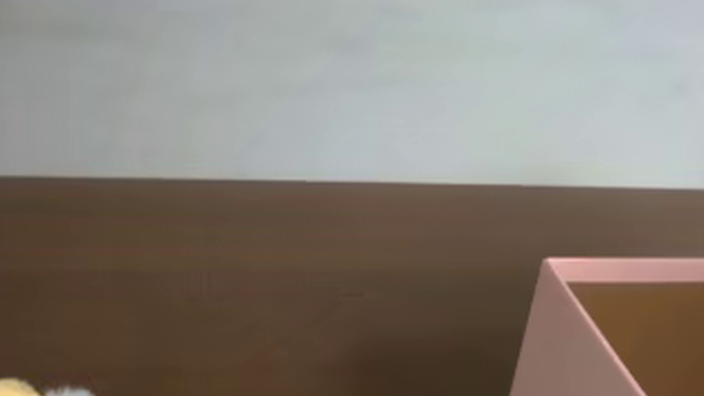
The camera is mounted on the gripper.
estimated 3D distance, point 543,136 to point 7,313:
45 cm.
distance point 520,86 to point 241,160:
25 cm.
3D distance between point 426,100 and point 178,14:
21 cm.
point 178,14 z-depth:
57 cm.
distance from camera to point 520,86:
63 cm.
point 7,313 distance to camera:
43 cm.
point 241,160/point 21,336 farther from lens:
Point 241,160.
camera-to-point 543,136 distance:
66 cm.
